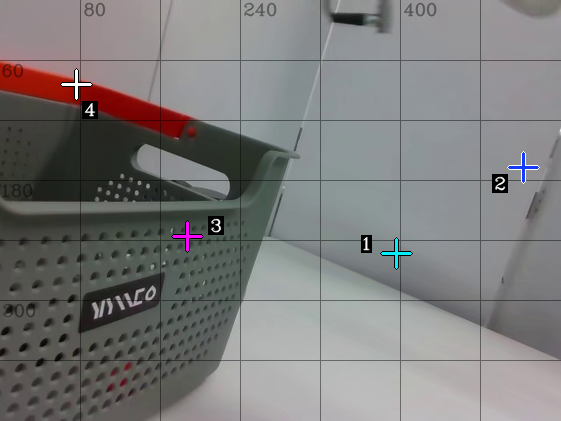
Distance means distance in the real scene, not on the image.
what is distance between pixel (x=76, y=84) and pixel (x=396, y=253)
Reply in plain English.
Pixel (x=76, y=84) and pixel (x=396, y=253) sit about 590 mm from each other.
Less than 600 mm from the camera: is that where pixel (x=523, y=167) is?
No
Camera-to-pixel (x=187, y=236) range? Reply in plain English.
Along the camera's viewing axis, pixel (x=187, y=236) is 315 mm out.
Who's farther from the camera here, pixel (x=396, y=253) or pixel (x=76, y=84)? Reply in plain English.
Between pixel (x=396, y=253) and pixel (x=76, y=84), the one lying at greater depth is pixel (x=396, y=253).
